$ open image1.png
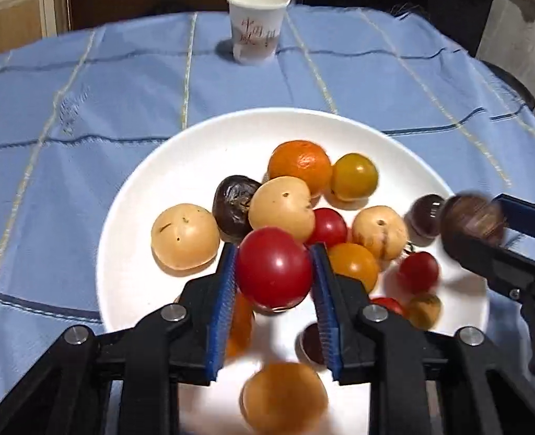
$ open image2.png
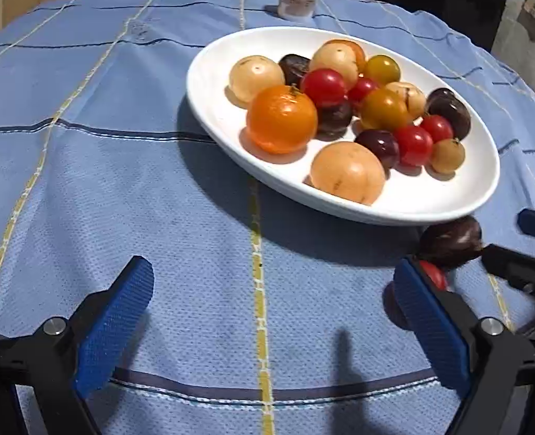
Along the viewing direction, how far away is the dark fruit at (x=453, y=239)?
Approx. 14.7 centimeters.
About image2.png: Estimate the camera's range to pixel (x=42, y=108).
Approx. 21.6 centimeters.
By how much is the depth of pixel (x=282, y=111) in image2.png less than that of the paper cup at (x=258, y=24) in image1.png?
12.8 centimeters.
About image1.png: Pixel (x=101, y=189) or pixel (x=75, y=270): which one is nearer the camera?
Pixel (x=75, y=270).
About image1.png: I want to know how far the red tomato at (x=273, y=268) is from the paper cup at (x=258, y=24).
Approx. 30.8 centimeters.
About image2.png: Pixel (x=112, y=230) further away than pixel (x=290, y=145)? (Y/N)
N.
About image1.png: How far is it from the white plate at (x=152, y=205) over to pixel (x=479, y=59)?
Approx. 178.4 centimeters.
